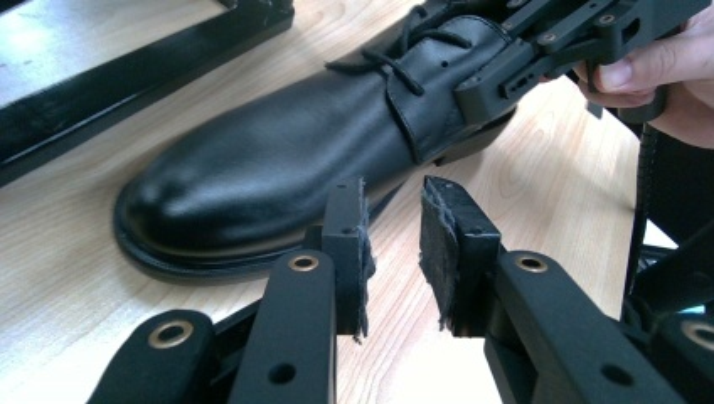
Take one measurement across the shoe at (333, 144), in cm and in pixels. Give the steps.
Actual size ≈ 19.1 cm
Edge pixels: (129, 256), (487, 61)
Size in pixels = √((487 − 129)² + (256 − 61)²) = 408 px
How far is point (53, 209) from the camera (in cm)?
16.7
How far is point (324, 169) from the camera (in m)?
0.168
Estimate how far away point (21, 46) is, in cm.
20.0
